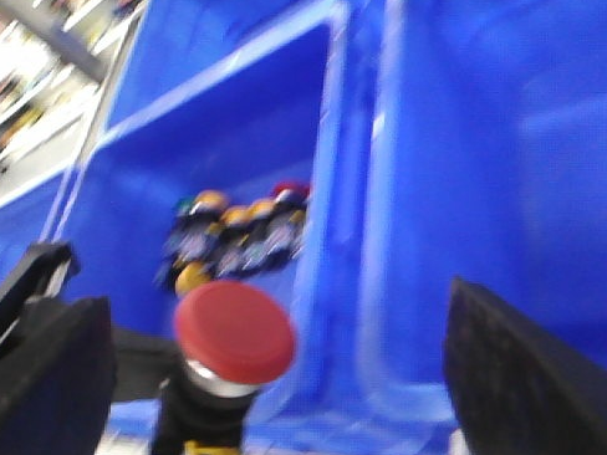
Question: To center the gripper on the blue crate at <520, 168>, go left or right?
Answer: right

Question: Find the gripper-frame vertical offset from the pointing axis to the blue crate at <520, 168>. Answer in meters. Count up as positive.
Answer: -0.098

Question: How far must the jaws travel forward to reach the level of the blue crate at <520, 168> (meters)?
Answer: 0.353

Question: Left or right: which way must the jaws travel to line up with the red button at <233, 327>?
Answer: left

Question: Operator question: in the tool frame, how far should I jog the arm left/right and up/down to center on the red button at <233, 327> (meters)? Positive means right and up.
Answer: [-0.013, -0.039]

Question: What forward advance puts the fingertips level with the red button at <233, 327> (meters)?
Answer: 0.057

